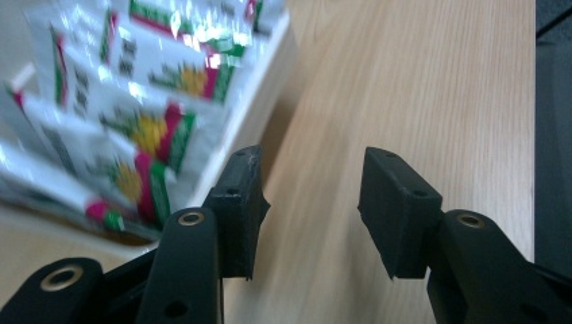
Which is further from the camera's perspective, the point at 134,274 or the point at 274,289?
the point at 274,289

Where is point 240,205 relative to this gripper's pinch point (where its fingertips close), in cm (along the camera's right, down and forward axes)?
(-2.1, 0.4, -3.8)

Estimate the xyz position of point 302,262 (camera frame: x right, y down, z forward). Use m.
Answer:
(0.008, 0.047, 0.138)

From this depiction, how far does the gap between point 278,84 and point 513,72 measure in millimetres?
120

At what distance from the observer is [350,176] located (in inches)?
5.98

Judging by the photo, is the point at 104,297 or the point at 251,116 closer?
the point at 104,297

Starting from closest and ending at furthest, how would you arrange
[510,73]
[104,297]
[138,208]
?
[104,297], [138,208], [510,73]

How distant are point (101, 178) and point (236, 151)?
0.197 ft

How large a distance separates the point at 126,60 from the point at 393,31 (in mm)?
161

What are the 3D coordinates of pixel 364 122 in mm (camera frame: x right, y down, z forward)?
(44, -23, 166)

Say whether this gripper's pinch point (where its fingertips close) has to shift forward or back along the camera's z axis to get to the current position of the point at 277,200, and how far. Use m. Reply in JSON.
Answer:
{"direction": "forward", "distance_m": 0.046}

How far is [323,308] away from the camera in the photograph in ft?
0.410

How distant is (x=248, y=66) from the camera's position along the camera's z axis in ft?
0.449

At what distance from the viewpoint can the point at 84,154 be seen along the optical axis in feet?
0.390

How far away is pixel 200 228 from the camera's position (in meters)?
0.067

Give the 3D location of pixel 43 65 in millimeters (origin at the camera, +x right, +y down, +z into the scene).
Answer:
(-141, -56, 169)

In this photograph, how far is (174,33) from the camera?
0.456ft

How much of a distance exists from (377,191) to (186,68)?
0.328ft

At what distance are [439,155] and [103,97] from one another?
160mm

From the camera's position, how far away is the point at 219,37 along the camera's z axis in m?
0.141

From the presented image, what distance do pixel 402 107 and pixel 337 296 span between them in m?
0.104

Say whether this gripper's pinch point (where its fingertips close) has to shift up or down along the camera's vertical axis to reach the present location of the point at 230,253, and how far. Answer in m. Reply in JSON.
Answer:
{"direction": "down", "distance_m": 0.017}

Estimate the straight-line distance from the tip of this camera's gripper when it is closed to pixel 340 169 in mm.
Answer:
47

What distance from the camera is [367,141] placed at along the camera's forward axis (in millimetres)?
159

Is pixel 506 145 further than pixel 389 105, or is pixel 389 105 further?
pixel 389 105

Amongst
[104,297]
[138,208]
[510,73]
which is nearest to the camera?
[104,297]

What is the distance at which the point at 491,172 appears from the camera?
128 mm
